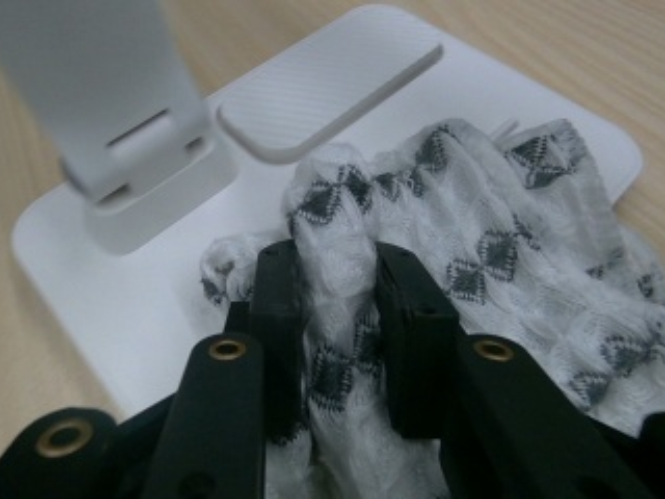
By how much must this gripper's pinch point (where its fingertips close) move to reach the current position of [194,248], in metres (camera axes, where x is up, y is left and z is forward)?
(0.007, 0.044, 0.032)

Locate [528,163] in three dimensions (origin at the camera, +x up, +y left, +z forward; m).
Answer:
(0.024, -0.055, 0.133)

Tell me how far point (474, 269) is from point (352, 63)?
12.2 cm

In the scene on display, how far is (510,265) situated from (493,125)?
3.53 inches

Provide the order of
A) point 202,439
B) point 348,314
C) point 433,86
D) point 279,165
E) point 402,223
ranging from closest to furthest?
point 202,439 < point 348,314 < point 402,223 < point 279,165 < point 433,86

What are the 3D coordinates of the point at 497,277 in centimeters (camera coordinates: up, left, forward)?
(-0.6, -3.6, 10.3)

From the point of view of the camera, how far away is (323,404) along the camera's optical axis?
82 mm

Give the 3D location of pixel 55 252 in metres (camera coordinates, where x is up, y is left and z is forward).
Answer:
(-0.001, 0.093, 0.143)

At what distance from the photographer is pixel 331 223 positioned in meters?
0.096

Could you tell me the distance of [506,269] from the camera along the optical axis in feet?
0.343

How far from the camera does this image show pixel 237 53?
20.3cm

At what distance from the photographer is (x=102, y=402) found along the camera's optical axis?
0.118 metres

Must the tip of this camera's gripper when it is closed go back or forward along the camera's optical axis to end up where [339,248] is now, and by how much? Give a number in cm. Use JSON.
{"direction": "back", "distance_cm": 2.0}

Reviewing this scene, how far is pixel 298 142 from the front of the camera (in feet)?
0.549

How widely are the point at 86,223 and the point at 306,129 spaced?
0.282ft

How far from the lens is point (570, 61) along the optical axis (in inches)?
7.81

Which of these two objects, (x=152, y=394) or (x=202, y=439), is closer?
(x=202, y=439)

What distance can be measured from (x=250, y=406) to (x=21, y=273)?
0.124m

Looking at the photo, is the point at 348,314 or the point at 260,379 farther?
the point at 348,314

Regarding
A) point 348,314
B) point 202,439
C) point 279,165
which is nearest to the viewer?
point 202,439

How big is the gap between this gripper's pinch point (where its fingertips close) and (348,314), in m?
0.027

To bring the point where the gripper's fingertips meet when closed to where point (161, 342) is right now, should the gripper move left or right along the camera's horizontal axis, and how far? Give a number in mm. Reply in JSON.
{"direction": "left", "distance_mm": 49}

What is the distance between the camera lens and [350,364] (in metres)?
0.084

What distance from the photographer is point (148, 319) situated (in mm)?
131

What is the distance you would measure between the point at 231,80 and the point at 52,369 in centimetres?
13.4

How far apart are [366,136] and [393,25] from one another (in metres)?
0.067
